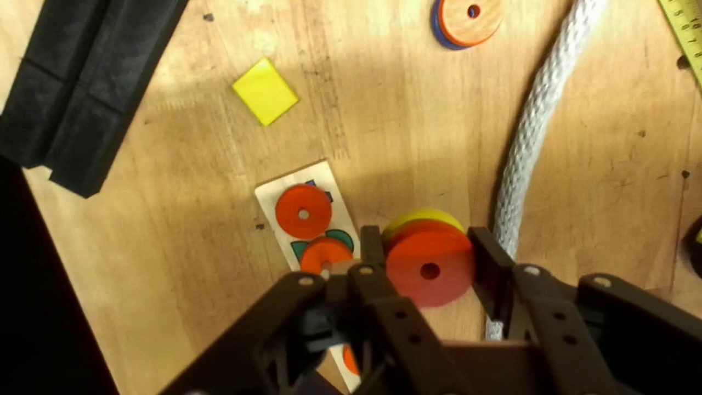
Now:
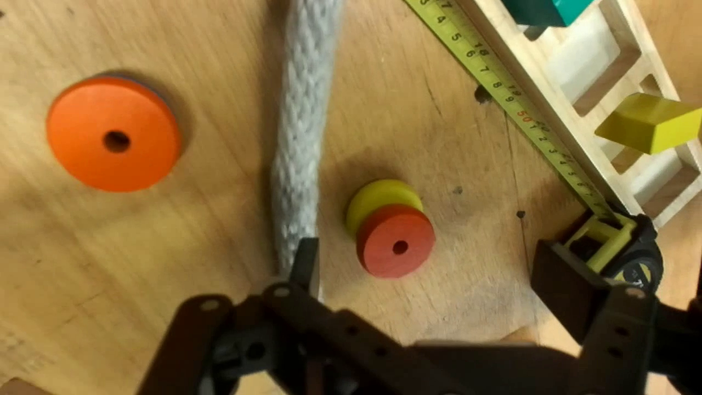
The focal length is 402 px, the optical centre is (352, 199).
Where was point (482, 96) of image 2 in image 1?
[682, 65]
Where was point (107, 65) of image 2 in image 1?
out of view
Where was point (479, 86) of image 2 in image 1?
[683, 56]
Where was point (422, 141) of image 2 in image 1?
[629, 84]
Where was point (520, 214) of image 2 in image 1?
[685, 174]
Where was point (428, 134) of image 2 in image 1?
[634, 80]
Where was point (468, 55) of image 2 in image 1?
[683, 28]
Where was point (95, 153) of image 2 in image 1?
[460, 14]
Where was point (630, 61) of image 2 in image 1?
out of view
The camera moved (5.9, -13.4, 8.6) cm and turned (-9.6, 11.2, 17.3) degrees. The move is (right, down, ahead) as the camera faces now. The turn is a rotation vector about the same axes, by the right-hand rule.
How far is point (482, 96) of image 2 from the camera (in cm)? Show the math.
Match in image 1: (682, 65)
Lens distortion: small
Corrected for the turn = (682, 65) rotated by (9.6, -11.2, -17.3) degrees = (530, -73)
Shift in y = -73 - 96 = -169 px
Pixels from centre = -73 - 199 = -272 px
Depth = (focal length * move down - pixels from centre * move ahead) / shift = (402 * (-13.4) - (-272) * 8.6) / (-169) = (-5386.8 - (-2339.2)) / (-169) = -3047.6 / (-169) = 18.0 cm
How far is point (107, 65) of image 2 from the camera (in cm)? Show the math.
Match in image 1: out of view, so can't triangulate
Depth by eye: about 13.3 cm
